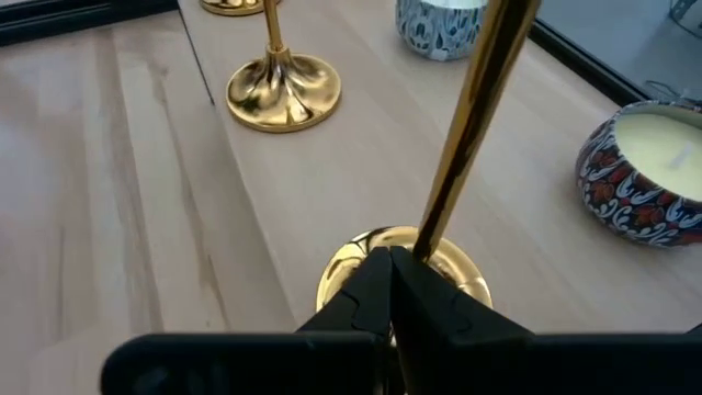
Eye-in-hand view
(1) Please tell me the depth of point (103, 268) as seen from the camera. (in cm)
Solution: approximately 30.6 centimetres
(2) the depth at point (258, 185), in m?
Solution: approximately 0.174 metres
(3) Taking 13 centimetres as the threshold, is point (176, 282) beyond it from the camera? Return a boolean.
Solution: true
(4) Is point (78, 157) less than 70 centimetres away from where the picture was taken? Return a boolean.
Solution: true
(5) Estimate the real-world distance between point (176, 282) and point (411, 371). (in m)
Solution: approximately 0.276 metres
